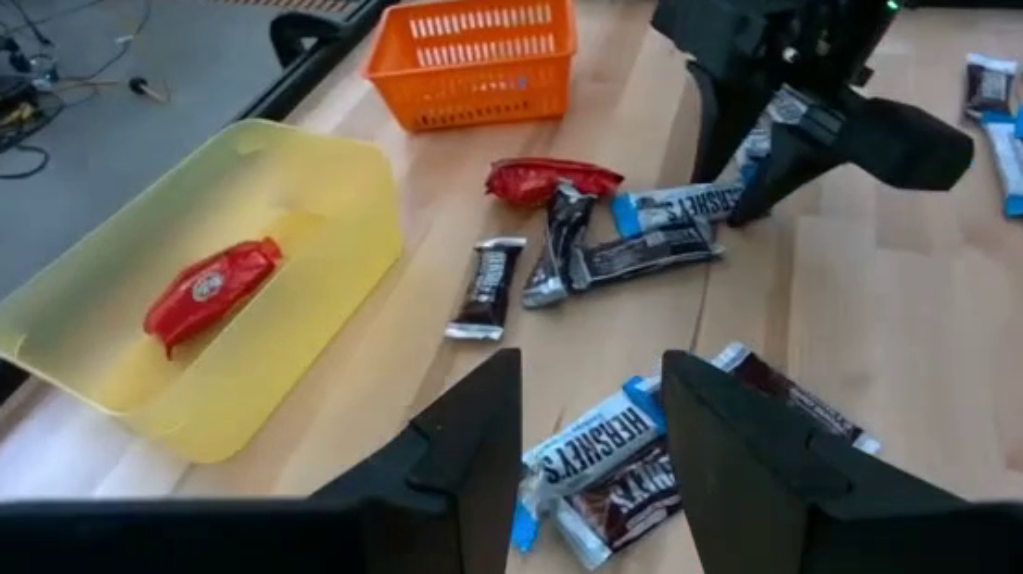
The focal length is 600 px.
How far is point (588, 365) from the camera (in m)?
0.304
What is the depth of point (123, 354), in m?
0.336
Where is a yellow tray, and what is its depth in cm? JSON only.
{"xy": [288, 184], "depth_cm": 39.7}
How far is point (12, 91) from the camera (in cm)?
244.3
